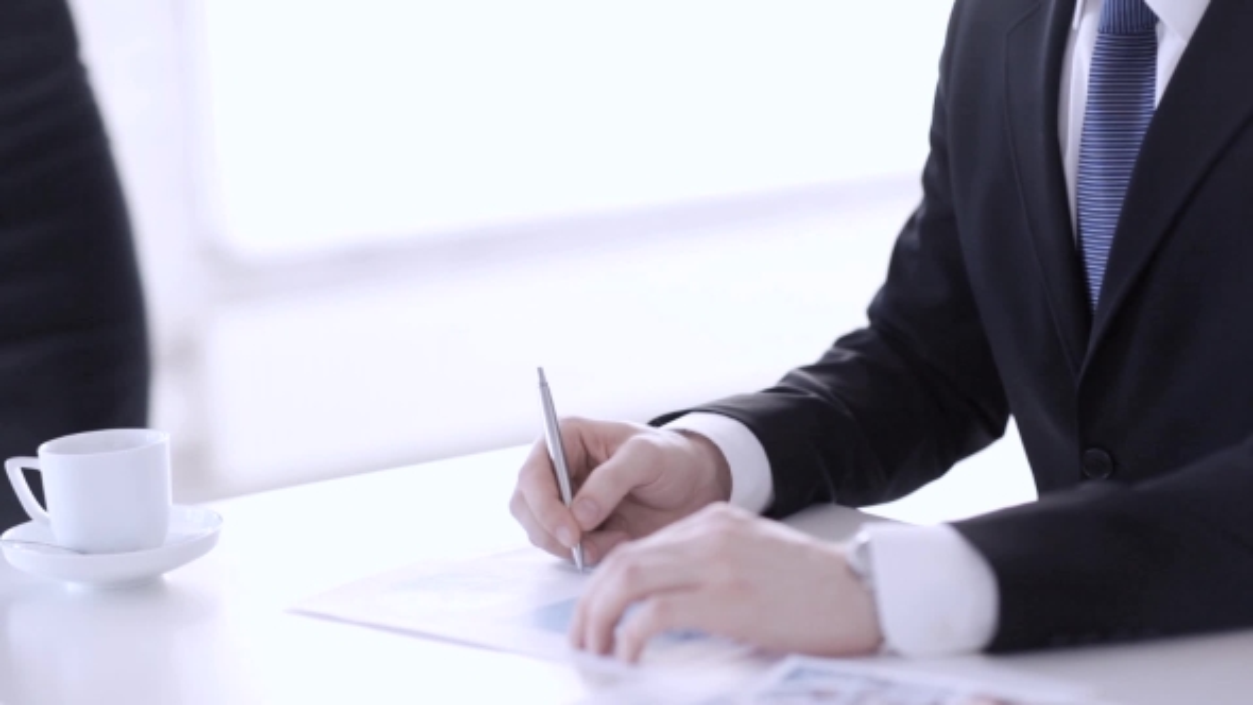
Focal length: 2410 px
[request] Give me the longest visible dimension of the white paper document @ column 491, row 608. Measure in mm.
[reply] about 268 mm
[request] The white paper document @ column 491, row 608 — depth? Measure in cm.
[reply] about 143.5 cm
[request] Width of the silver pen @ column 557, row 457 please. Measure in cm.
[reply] about 0.8 cm
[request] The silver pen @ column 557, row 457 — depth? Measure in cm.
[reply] about 153.5 cm
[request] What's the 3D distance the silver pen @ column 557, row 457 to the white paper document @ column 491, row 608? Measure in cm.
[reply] about 13.7 cm
